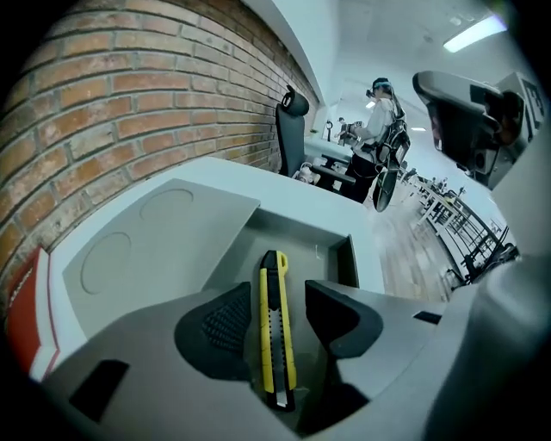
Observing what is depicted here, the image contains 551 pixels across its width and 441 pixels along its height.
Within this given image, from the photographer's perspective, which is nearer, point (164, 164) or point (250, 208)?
point (250, 208)

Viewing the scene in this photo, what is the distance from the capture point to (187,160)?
0.375 m

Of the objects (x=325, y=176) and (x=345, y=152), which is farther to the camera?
(x=345, y=152)

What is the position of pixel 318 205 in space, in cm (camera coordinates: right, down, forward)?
(9.8, -3.4, 29.1)

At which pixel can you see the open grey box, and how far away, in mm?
(355, 262), 139 mm

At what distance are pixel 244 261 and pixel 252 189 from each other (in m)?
0.194

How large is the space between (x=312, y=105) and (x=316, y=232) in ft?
6.927

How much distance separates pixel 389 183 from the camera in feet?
3.089

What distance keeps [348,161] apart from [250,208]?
1136 millimetres

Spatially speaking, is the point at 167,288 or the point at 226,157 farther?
the point at 226,157

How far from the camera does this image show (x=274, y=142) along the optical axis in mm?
939

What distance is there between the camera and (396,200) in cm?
257.3

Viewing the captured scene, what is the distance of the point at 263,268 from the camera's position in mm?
133

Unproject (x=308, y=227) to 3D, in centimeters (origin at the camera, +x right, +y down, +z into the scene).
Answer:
(4.5, 1.1, 17.9)

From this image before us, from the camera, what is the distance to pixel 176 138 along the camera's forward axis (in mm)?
302

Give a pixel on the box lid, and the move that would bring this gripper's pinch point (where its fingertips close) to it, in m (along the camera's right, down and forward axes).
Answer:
(164, 241), offset (-0.119, -0.032, -0.005)

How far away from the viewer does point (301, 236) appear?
0.621ft

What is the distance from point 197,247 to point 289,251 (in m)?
0.114

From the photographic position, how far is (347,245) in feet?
0.545

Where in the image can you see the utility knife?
[278, 337]
